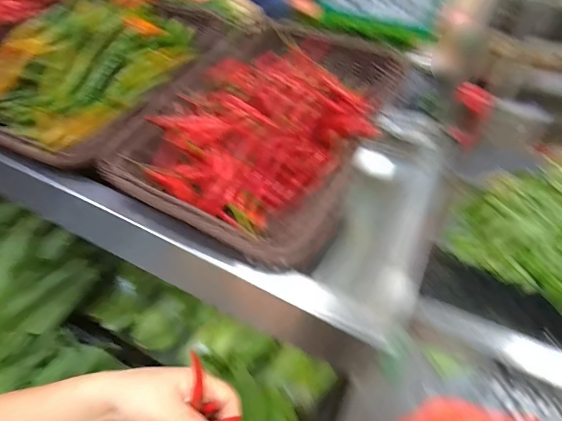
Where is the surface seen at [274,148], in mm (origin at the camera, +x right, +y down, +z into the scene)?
(-7, -70, 391)

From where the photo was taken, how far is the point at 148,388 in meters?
0.31

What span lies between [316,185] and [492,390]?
634 millimetres

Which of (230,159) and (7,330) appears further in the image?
(7,330)

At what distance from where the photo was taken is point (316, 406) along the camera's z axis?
66.5 centimetres

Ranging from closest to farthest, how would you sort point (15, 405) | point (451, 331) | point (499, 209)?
point (15, 405) → point (451, 331) → point (499, 209)

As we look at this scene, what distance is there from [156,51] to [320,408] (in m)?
0.67

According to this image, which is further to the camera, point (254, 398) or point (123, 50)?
point (254, 398)

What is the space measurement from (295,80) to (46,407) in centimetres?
41.9

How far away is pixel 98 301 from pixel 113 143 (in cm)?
50.2

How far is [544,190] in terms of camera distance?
1002 millimetres

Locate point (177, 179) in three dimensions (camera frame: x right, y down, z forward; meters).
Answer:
(-0.114, -0.035, 0.382)

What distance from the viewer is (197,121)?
0.39m

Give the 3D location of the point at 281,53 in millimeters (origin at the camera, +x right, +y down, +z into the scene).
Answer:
(0, -220, 484)

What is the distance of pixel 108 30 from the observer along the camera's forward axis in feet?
1.41

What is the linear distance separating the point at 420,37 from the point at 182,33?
1.259 feet

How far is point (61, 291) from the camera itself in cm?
70.4

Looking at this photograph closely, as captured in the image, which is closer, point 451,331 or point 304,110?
point 304,110

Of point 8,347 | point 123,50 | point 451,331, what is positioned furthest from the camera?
point 451,331

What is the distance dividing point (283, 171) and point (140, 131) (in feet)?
0.56

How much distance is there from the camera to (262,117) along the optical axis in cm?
39.7

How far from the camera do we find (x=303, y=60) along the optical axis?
1.494 feet

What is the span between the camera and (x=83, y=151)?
379 millimetres
